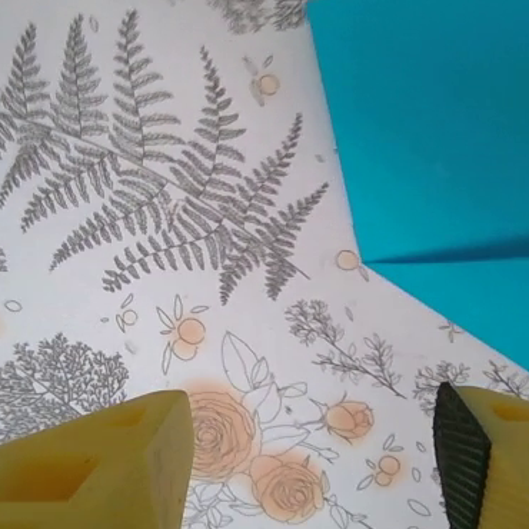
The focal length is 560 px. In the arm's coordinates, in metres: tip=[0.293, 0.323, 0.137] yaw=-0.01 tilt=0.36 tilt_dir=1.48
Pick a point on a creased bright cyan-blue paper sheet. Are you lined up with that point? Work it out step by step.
Creased bright cyan-blue paper sheet: at (468, 77)
Where the gripper would land: (303, 267)
Error right in the image ≈ 0.063 m
Error up in the image ≈ 0.071 m
Image right, in the arm's axes = (cos(yaw), sin(yaw)) = (cos(-0.01), sin(-0.01)) = (1.000, -0.010)
Image up, in the arm's axes = (-sin(yaw), cos(yaw)) = (0.010, 1.000)
Move = error right · image right + error up · image up = 0.063 · (1.000, -0.010) + 0.071 · (0.010, 1.000) = (0.064, 0.070) m
Goal = tip + move = (0.293, 0.323) + (0.064, 0.070) = (0.357, 0.393) m
Length of the move = √(0.064² + 0.070²) = 0.095 m
Lined up (within 0.02 m)? 0.095 ≥ 0.02, so no
